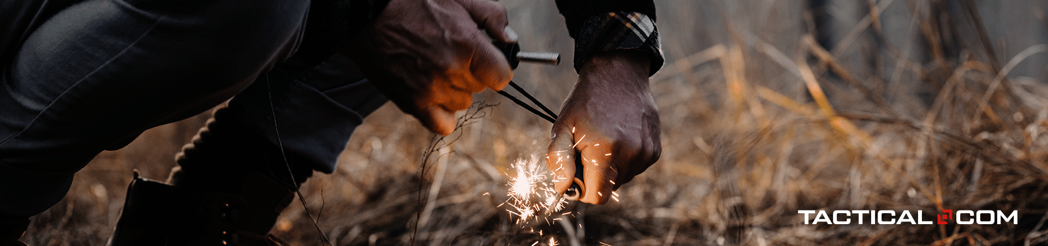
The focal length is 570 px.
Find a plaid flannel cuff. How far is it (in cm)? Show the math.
Pixel: (618, 37)
Edge pixels: (576, 37), (658, 37)
Size in pixels = 658 − 576 = 82 px
Physical size ≈ 8.0 cm
Distance from the camera = focal length × physical size ÷ size in pixels = 570 × 8.0 ÷ 82 = 55.6 cm
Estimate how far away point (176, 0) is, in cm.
40.0
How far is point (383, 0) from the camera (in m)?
0.454
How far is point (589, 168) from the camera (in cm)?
48.0
